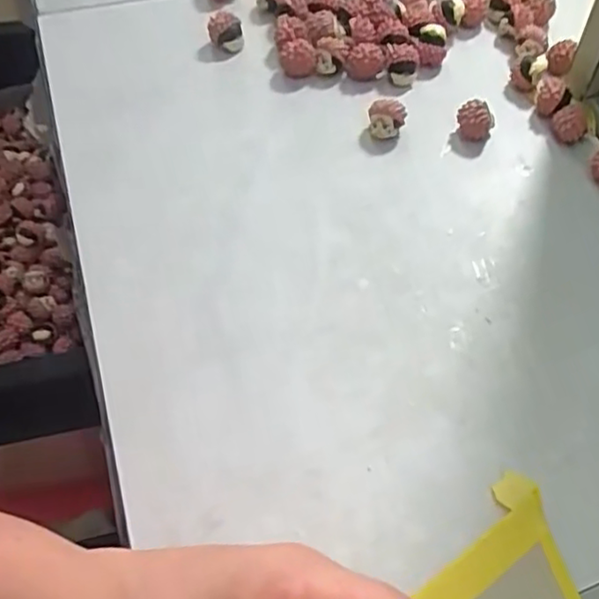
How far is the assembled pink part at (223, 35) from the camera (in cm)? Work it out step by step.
Endpoints: (225, 10), (225, 53)
Actual span ≈ 2.6 cm
Span in the image = 53 - 10 = 43 px
Focal length ≈ 640 px
Depth = focal length · actual span / span in the image = 640 · 2.6 / 43 = 38.7 cm
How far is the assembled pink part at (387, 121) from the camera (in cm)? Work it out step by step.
Endpoints: (385, 97), (385, 141)
Actual span ≈ 2.4 cm
Span in the image = 141 - 97 = 44 px
Depth = focal length · actual span / span in the image = 640 · 2.4 / 44 = 34.9 cm
